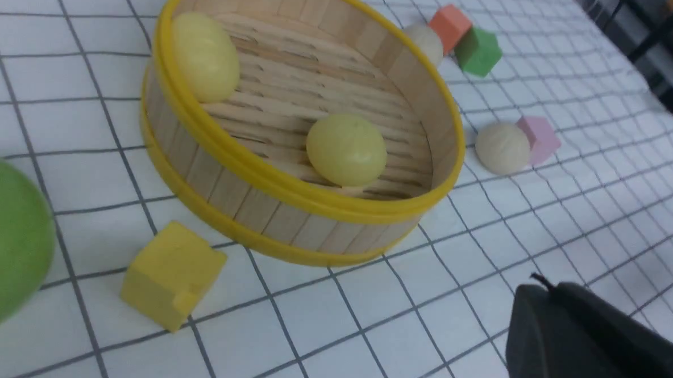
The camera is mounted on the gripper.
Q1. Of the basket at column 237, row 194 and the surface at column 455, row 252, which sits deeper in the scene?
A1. The surface at column 455, row 252.

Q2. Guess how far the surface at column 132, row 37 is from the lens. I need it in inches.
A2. 14.5in.

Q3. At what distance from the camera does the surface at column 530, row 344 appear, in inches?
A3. 3.9in.

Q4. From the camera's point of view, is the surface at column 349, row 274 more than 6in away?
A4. Yes.

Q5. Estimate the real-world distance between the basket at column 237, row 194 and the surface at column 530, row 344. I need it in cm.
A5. 21.2cm.

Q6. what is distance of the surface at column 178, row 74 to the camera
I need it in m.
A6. 0.283m.

